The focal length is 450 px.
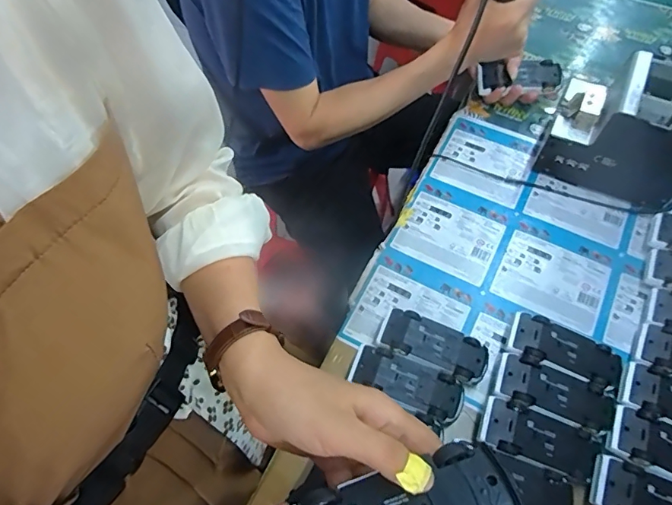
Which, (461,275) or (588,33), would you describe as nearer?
(461,275)

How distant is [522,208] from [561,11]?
1.539 ft

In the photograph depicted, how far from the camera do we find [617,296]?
0.58 metres

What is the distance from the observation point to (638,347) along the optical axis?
0.52 metres

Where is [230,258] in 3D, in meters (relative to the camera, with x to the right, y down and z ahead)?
(-0.074, 0.004, 0.317)

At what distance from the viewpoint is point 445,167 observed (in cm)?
69.9

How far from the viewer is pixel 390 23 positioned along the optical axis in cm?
83.3

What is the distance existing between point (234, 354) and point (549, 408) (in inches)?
14.93

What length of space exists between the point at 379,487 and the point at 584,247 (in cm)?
50.6

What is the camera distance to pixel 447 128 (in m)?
0.74

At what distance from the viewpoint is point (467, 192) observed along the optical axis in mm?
675

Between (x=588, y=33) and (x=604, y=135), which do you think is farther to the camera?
(x=588, y=33)

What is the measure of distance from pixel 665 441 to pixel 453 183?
40.6cm

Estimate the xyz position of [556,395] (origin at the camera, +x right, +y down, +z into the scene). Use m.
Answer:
(0.241, 0.156, 0.495)

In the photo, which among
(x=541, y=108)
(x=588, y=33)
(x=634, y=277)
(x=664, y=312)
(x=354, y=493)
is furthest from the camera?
(x=588, y=33)

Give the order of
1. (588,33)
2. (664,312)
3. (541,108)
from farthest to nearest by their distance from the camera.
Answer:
(588,33)
(541,108)
(664,312)

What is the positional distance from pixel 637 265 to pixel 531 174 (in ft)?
0.61

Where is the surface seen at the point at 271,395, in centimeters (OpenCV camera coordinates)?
(-3.6, 7.9, 25.1)

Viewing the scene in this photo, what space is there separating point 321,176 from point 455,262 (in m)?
0.47

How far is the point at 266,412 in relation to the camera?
0.834 ft

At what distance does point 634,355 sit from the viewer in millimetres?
517

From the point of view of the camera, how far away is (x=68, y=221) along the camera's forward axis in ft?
0.58
